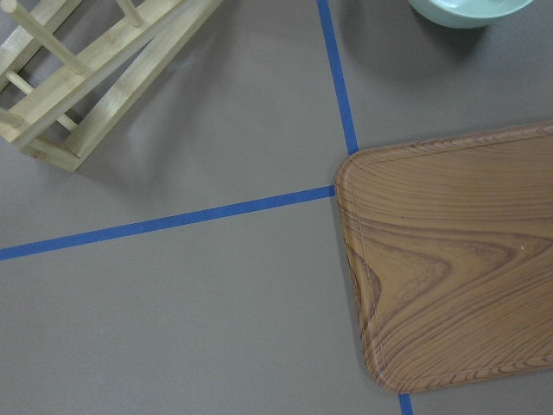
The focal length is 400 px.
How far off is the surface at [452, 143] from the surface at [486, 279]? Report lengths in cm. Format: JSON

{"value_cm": 12.0}

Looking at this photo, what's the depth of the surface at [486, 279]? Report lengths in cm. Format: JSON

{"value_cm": 34.4}

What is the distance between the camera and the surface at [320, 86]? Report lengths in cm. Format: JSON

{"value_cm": 36.9}

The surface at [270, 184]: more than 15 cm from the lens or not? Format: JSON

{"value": true}

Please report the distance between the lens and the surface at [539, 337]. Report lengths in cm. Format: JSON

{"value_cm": 34.2}

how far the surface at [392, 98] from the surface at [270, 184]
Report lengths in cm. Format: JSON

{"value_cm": 13.7}

